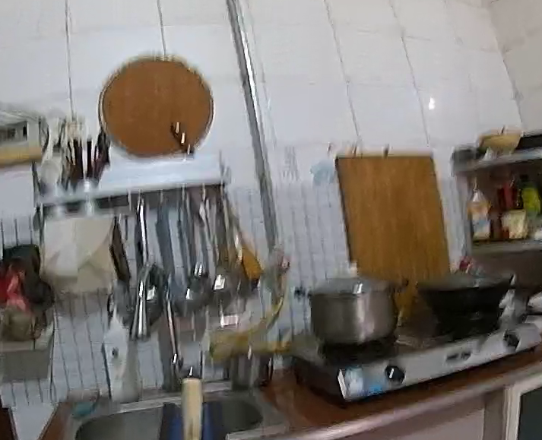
How much distance separates the camera from the spot at (116, 236)?
Depth: 1.32 meters.
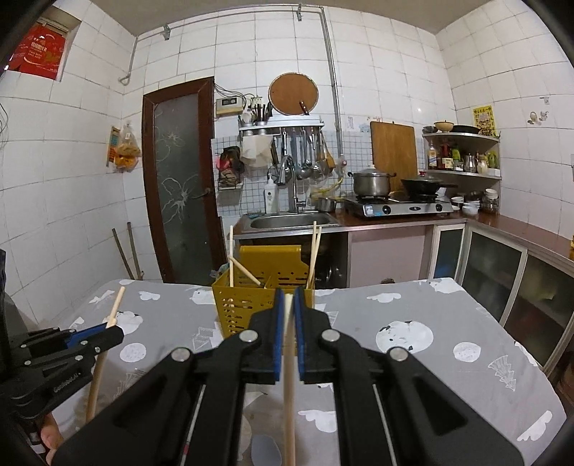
How much distance separates the camera from the spot at (142, 225)?
Depth: 1.59 meters.
